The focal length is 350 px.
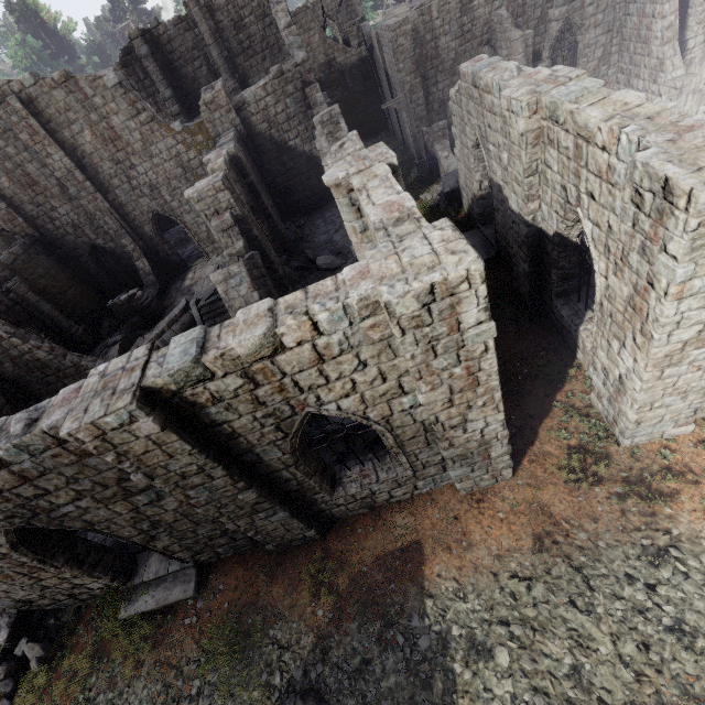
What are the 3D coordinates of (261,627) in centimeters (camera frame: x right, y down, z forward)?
(-214, 646, 829)

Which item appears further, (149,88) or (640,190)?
(149,88)

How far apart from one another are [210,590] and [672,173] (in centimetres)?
1252

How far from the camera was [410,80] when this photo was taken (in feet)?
70.4

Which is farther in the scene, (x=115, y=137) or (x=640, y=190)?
(x=115, y=137)

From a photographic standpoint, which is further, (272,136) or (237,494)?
(272,136)

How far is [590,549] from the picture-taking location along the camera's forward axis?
22.9 feet

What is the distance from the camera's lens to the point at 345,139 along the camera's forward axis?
13.0 meters

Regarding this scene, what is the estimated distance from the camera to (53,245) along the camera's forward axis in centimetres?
2241

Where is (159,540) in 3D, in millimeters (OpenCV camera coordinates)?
(-4679, 4546, 8531)

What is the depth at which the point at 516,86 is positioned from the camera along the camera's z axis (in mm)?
8188

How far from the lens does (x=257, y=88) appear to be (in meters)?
18.8

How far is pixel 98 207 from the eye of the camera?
21.1m

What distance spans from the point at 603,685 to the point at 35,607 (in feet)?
45.7

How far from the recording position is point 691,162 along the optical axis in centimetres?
426

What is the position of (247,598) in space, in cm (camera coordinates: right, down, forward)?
(-265, 620, 888)

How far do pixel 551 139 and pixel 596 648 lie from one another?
972cm

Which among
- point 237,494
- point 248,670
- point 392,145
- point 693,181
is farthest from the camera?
point 392,145

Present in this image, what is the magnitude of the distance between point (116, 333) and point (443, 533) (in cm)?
2242

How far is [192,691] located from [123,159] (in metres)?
24.1

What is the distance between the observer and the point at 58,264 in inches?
885

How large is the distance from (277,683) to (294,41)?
2603 centimetres

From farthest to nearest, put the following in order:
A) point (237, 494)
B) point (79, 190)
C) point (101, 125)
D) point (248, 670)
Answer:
point (79, 190) → point (101, 125) → point (248, 670) → point (237, 494)
